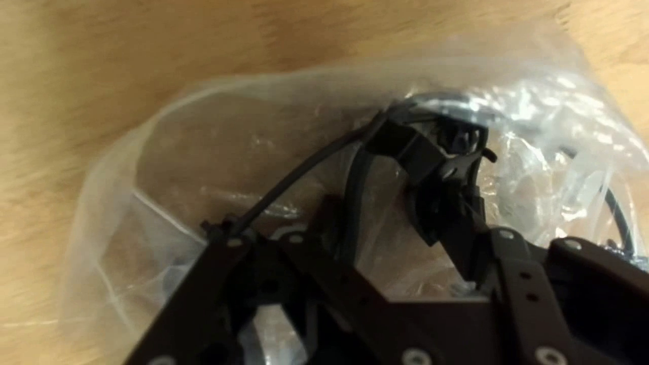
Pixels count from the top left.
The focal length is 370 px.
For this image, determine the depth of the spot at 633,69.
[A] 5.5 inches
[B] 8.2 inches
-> B
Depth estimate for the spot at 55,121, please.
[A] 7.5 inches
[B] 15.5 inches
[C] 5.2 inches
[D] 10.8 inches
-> C
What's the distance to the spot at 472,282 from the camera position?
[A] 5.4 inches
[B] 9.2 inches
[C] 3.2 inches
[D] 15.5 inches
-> A
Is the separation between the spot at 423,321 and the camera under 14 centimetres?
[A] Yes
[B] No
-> A
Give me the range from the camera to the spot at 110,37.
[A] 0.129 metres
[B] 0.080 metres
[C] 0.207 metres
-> A
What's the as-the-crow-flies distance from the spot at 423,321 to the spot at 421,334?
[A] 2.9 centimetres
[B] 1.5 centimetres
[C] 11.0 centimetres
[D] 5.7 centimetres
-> B
